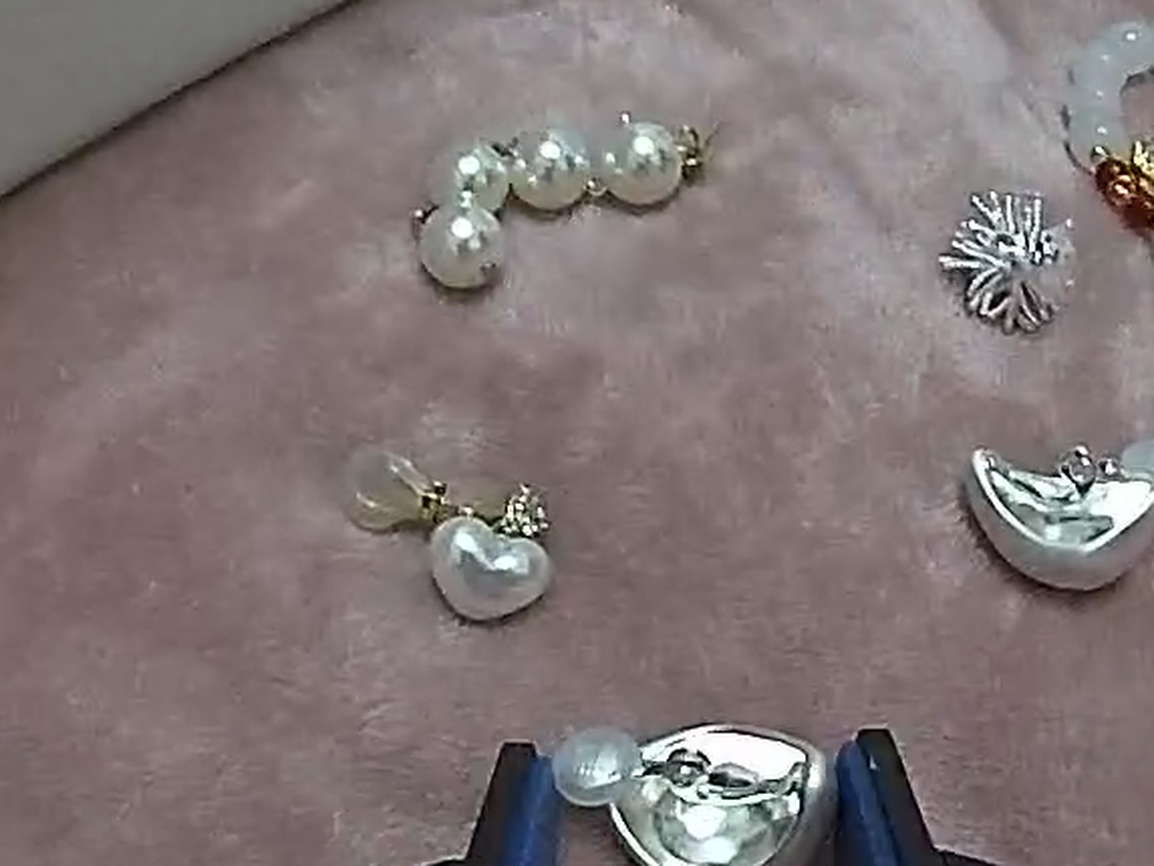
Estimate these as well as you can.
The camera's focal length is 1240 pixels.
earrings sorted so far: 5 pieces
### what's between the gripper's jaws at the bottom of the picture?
it's a shiny silver piece of jewelry with a white bead attached.

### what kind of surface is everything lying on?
a soft, fuzzy pink cloth

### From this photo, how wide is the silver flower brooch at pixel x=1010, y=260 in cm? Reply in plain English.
The span of the silver flower brooch at pixel x=1010, y=260 from edge to edge is 1.8 centimeters.

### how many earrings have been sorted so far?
5 pieces

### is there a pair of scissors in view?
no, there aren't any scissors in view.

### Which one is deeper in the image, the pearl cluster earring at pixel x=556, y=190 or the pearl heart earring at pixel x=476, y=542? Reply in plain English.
Ranking the pearl heart earring at pixel x=476, y=542 and the pearl cluster earring at pixel x=556, y=190 by depth, the farther comes out as the pearl cluster earring.

